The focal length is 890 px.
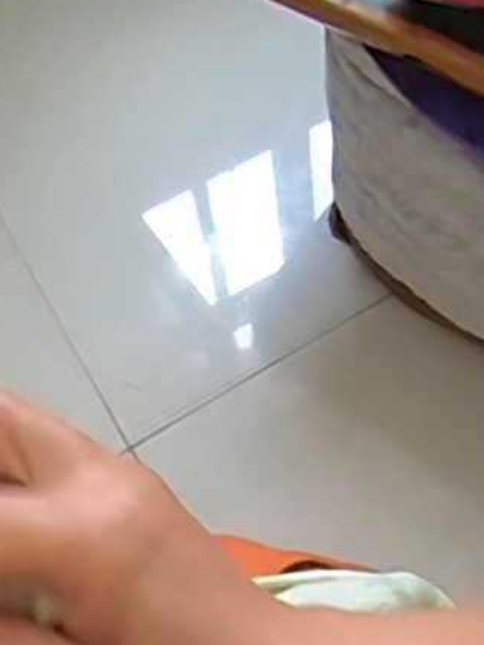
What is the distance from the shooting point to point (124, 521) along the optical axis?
223mm

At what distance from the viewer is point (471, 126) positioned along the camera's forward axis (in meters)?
0.557

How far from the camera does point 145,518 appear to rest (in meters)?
0.227

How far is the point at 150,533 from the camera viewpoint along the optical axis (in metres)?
0.226

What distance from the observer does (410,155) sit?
64.4cm

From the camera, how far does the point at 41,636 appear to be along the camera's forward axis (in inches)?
8.89

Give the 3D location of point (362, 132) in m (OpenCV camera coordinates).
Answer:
(0.096, -0.151, 0.689)

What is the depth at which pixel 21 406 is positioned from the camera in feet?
0.796

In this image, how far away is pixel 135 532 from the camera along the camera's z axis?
8.79 inches

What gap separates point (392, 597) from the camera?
384mm
